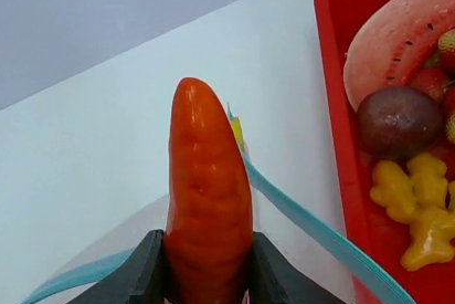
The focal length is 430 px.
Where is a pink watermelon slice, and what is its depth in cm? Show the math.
Position in the image: (412, 29)
Edge pixels: (381, 7), (429, 55)
Size in pixels = √((429 − 381)² + (55 − 7)²) = 68 px
Actual size ≈ 6.2 cm
Depth = focal length × actual size ÷ size in pixels = 430 × 6.2 ÷ 68 = 39.2 cm
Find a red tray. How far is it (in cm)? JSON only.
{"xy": [346, 139], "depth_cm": 31.3}
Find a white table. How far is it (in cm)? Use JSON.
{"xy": [20, 217], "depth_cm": 48.0}
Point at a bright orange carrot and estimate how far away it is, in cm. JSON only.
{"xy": [208, 250], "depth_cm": 11.8}
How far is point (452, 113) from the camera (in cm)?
32.5
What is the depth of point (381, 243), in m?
0.34
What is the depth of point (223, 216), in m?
0.12
